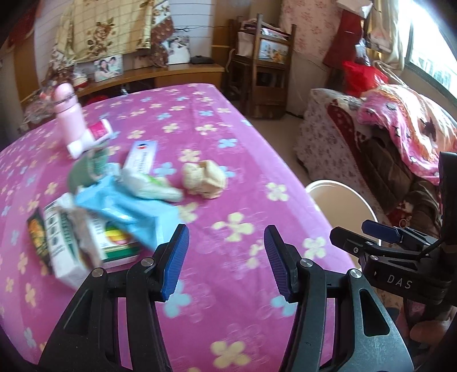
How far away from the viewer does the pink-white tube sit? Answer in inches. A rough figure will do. 11
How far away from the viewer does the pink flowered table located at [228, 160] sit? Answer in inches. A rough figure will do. 12
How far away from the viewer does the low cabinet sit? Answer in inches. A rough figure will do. 42
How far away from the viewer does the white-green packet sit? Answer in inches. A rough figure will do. 8
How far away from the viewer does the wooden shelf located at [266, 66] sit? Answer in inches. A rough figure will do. 44
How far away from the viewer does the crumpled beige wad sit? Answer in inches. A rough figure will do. 9
